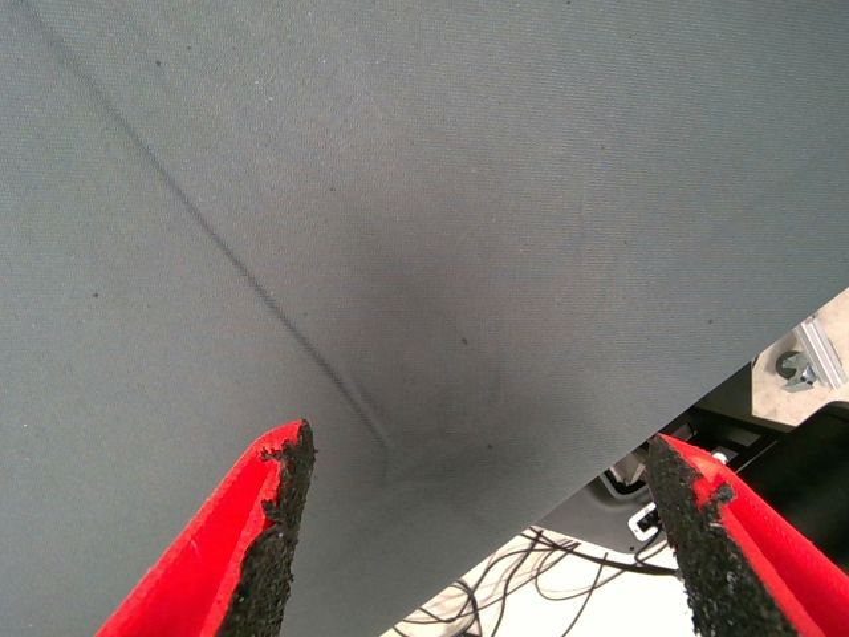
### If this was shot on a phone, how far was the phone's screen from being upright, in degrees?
Approx. 76°

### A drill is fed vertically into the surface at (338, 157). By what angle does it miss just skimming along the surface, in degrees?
Approx. 90°

